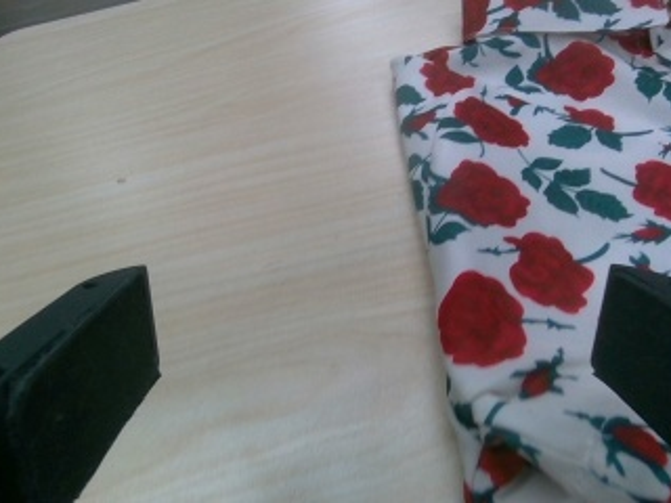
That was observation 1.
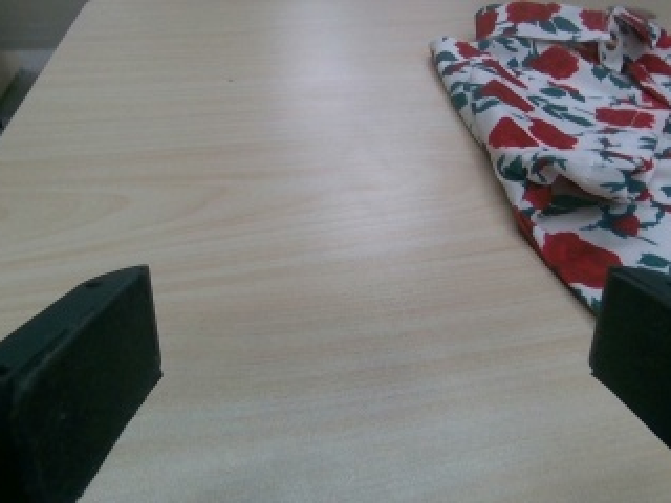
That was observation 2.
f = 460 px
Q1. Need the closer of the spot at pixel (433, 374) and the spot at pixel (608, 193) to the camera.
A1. the spot at pixel (433, 374)

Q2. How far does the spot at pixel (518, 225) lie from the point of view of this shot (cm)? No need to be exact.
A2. about 20 centimetres

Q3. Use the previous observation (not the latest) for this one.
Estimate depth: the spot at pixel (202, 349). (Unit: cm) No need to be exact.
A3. about 17 centimetres

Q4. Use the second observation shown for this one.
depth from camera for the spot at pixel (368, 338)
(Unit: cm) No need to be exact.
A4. about 15 centimetres

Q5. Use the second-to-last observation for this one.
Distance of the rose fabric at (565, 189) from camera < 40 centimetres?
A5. yes

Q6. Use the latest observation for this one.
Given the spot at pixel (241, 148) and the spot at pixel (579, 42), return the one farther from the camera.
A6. the spot at pixel (579, 42)

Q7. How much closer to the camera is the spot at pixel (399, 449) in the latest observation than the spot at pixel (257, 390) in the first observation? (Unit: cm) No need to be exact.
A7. 3 centimetres

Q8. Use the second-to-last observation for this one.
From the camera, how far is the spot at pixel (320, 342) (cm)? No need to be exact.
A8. about 16 centimetres

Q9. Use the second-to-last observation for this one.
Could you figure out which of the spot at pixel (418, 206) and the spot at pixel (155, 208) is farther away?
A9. the spot at pixel (155, 208)

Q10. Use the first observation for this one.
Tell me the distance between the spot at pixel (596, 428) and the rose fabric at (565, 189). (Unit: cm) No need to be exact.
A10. about 10 centimetres

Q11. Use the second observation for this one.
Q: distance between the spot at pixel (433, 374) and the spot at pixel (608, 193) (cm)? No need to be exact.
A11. about 10 centimetres

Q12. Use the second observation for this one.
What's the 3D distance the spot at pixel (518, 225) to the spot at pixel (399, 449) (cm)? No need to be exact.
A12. about 12 centimetres

